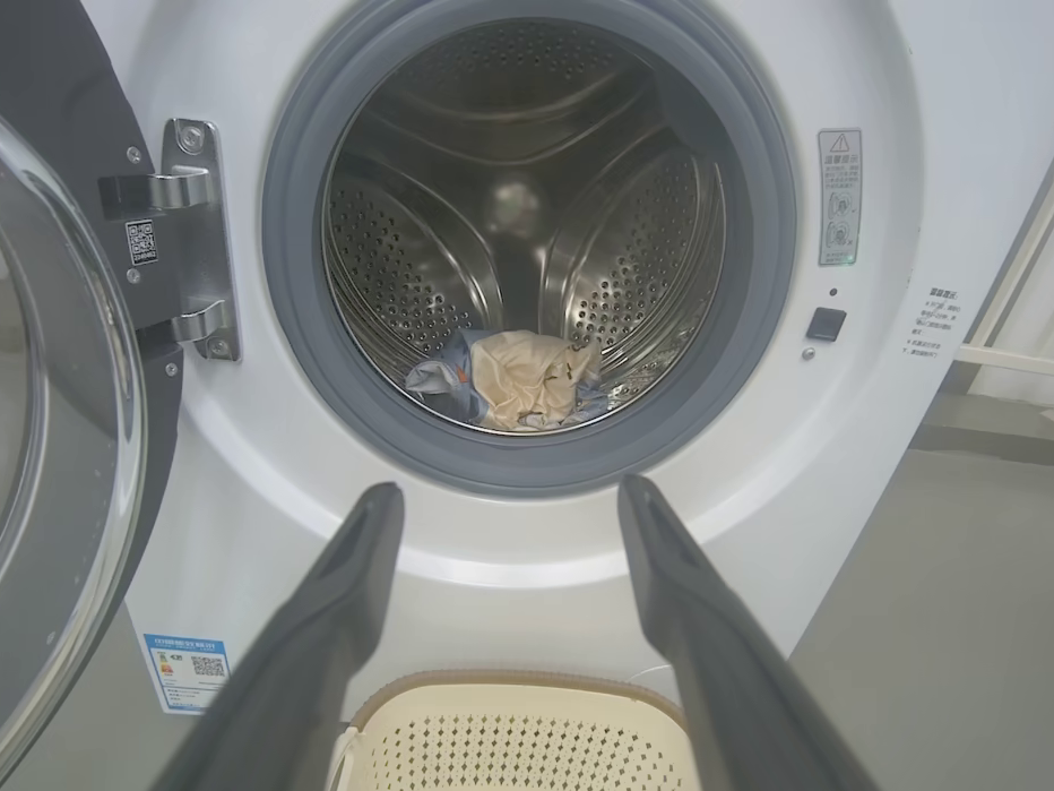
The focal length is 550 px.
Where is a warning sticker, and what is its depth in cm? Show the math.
Position in the image: (838, 195)
Opposite edges: (840, 129), (840, 265)
Size in pixels = 265 - 129 = 136 px
Physical size: about 7.8 cm
Depth = focal length * physical size / size in pixels = 550 * 7.8 / 136 = 31.5 cm
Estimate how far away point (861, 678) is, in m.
0.633
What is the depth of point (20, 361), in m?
0.204
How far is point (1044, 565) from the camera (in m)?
0.865
